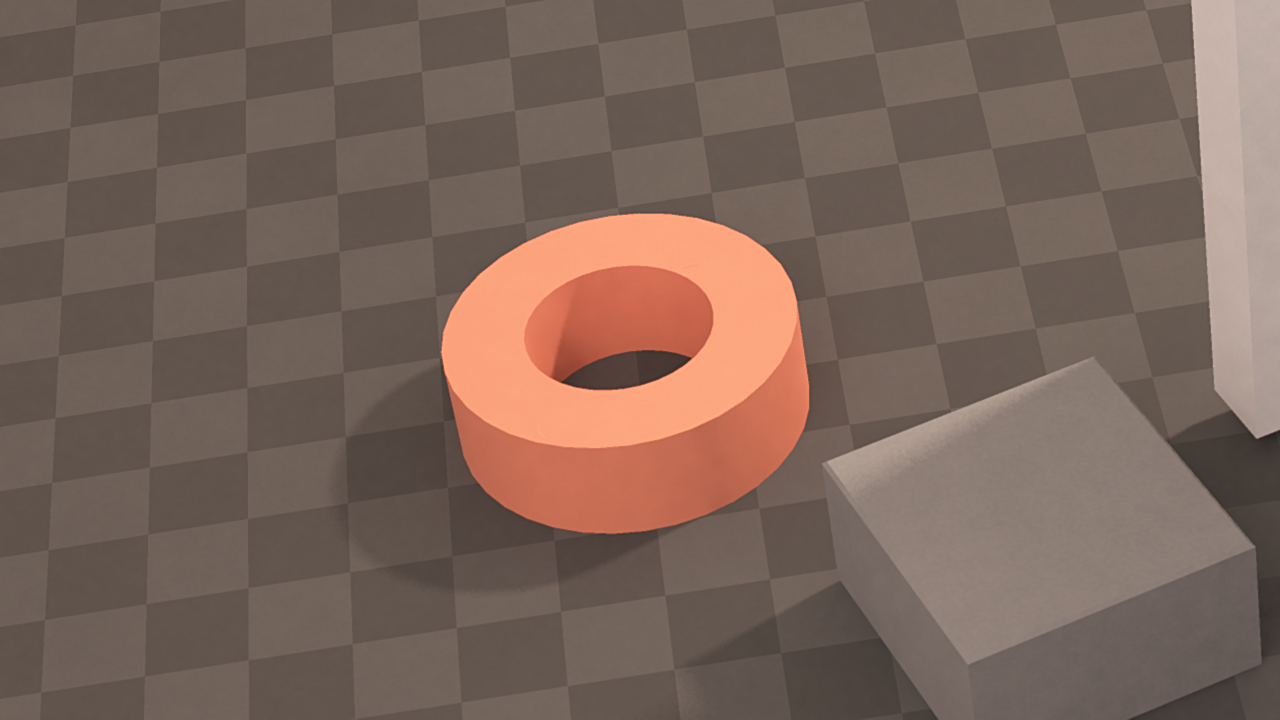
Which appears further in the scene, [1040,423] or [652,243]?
[652,243]

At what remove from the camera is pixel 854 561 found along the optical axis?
62.6 centimetres

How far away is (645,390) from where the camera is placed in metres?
0.653

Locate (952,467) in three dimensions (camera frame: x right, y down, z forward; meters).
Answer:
(0.048, 0.017, 0.618)

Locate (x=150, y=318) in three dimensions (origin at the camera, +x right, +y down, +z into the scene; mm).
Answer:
(-88, -7, 716)

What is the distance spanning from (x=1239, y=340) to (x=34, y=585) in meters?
0.203

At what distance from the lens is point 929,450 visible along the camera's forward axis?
2.040 ft

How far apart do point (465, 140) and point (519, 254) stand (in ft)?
0.210

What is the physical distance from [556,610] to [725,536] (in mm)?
31

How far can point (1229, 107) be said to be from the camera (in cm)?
60.5

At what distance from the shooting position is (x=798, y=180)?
28.35 inches

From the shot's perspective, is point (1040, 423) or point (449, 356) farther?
point (449, 356)

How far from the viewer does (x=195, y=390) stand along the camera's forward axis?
2.292ft

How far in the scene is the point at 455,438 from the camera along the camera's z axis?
0.679 meters

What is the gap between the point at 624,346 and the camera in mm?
690

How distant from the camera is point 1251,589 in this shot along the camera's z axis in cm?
60.2

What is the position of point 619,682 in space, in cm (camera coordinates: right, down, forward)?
(-0.3, 5.1, 63.0)

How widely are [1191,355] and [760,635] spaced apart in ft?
0.305
